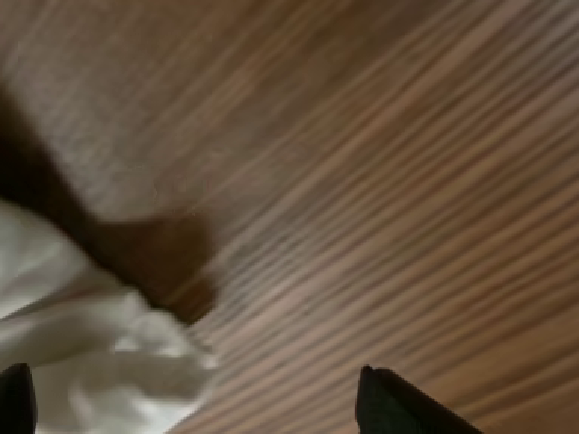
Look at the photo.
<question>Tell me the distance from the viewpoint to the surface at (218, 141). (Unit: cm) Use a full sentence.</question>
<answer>The depth of the surface at (218, 141) is 14.8 cm.</answer>
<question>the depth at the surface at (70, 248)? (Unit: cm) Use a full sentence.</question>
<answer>The depth of the surface at (70, 248) is 16.3 cm.</answer>
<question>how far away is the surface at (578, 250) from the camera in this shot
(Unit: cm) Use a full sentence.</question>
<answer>Seen from the camera, the surface at (578, 250) lies at a depth of 17.4 cm.</answer>
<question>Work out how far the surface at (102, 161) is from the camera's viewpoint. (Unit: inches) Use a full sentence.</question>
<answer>The surface at (102, 161) sits 5.9 in from the camera.</answer>
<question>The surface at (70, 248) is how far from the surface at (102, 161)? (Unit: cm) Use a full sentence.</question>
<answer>The Euclidean distance from the surface at (102, 161) to the surface at (70, 248) measures 3.6 cm.</answer>
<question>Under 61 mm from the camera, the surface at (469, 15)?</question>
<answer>No</answer>
